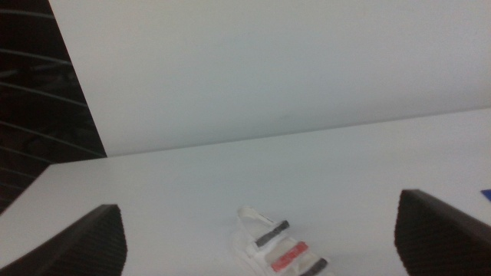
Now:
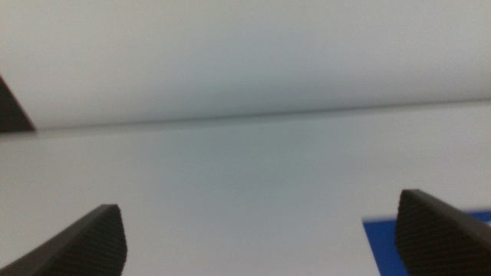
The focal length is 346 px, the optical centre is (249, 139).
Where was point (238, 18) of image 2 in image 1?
[302, 17]
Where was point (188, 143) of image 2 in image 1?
[254, 146]
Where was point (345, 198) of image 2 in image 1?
[444, 174]
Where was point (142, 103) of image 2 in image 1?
[208, 117]
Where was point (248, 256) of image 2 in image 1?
[334, 225]
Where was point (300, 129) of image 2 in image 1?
[374, 128]
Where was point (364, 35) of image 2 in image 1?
[430, 30]
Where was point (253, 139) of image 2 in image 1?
[323, 138]
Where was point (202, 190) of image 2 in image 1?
[273, 177]
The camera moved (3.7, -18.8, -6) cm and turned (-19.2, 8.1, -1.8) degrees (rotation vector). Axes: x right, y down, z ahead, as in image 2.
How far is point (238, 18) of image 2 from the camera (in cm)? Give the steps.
Same point in image 1: (302, 17)
Lens distortion: small
Without the rotation = (302, 17) rotated by (19.2, -8.1, 1.8) degrees = (264, -133)
Parallax in y = -133 - 18 = -151 px
Pixels from centre = -133 - 139 = -272 px
Depth = (focal length * move down - pixels from centre * move ahead) / parallax = (346 * (-18.8) - (-272) * (-6)) / (-151) = (-6504.8 - 1632) / (-151) = -8136.8 / (-151) = 53.9 cm
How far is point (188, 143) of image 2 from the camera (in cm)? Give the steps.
Same point in image 1: (254, 146)
Lens distortion: small
Without the rotation = (254, 146) rotated by (19.2, -8.1, 1.8) degrees = (205, 25)
Parallax in y = 25 - 143 = -118 px
Pixels from centre = 25 - 139 = -114 px
Depth = (focal length * move down - pixels from centre * move ahead) / parallax = (346 * (-18.8) - (-114) * (-6)) / (-118) = (-6504.8 - 684) / (-118) = -7188.8 / (-118) = 60.9 cm
